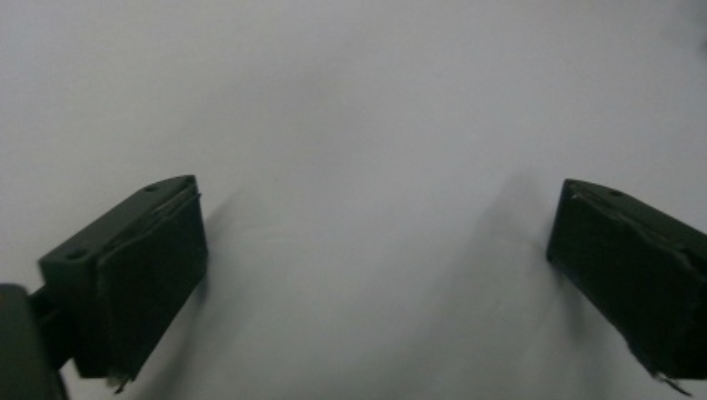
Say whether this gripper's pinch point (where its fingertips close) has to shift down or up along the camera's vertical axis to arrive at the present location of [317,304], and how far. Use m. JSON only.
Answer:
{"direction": "down", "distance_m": 0.025}

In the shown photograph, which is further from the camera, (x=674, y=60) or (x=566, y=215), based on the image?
(x=674, y=60)

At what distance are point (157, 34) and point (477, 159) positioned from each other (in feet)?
0.39

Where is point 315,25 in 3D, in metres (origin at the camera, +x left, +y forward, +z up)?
(0.014, 0.132, 0.064)

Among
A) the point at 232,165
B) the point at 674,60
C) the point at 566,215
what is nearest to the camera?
the point at 566,215

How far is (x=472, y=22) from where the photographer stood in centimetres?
13.5

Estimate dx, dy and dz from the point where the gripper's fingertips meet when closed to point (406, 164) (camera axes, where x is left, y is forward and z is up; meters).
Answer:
(-0.006, 0.000, 0.013)

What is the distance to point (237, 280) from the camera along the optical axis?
0.317 feet

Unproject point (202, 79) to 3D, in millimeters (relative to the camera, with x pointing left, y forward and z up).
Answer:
(51, 121, 41)

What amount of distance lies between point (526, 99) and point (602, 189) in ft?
0.18

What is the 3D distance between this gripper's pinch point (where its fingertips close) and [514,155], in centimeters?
4.4

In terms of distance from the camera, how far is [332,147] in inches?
4.46

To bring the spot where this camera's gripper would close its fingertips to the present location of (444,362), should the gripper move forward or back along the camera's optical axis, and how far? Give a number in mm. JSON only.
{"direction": "back", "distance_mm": 20}

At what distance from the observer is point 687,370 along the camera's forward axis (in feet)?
0.20

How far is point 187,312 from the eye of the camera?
0.305ft

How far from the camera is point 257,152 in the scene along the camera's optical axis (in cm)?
11.1

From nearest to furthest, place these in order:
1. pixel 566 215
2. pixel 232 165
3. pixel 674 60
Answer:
pixel 566 215 → pixel 232 165 → pixel 674 60

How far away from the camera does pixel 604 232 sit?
0.243 ft

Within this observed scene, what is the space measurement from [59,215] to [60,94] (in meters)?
0.04

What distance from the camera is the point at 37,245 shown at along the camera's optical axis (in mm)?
97

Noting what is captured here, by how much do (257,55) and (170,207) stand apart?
0.07 m

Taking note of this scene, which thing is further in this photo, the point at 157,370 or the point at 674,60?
the point at 674,60

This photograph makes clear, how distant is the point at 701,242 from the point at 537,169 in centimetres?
5.4

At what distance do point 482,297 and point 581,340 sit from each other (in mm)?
25

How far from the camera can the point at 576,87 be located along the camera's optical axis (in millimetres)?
126

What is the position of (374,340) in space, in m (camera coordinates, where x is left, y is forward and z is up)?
(-0.005, 0.092, -0.036)

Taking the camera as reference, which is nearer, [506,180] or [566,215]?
[566,215]
